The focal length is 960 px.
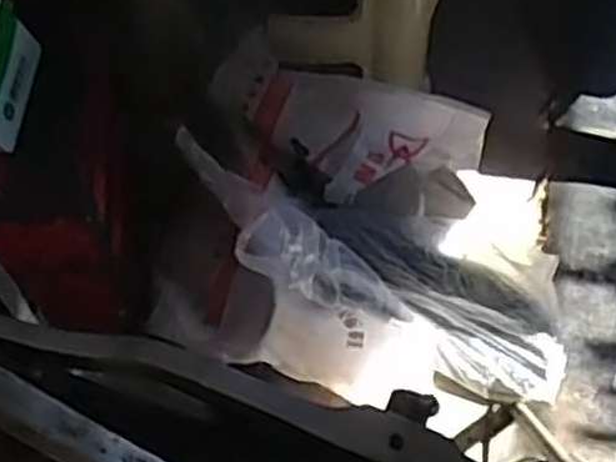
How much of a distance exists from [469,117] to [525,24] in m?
0.26

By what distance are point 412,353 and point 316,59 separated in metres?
0.30

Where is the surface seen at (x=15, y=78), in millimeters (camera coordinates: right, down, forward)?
(-225, -117, 740)

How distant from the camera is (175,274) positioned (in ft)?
2.89

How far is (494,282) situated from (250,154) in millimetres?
259

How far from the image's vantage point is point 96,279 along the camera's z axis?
32.71 inches

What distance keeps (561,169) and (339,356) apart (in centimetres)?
32.6

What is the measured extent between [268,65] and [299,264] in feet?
0.75

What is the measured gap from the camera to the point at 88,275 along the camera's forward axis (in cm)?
82.7

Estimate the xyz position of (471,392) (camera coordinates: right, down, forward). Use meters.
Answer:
(0.149, 0.147, 0.874)

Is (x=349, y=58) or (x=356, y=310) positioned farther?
(x=349, y=58)

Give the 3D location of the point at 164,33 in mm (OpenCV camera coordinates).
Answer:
(-133, -183, 896)

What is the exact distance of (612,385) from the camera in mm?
881

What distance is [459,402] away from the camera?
88.3cm

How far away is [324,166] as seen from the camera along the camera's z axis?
2.983 feet

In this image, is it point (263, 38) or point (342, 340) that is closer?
point (342, 340)

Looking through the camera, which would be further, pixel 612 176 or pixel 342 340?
pixel 612 176

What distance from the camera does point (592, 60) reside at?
43.58 inches

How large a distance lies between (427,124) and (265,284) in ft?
0.75

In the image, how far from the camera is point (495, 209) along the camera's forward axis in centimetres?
96.4

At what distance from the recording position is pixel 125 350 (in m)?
0.28
